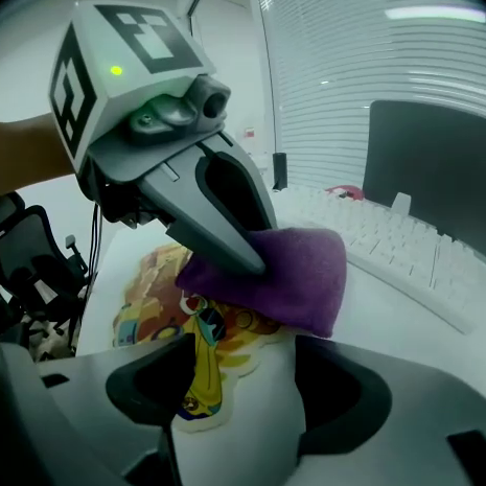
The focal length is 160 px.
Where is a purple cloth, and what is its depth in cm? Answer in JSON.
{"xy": [301, 286], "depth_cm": 11.5}
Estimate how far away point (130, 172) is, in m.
0.075
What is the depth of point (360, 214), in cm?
19.5
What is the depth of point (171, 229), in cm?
10.8
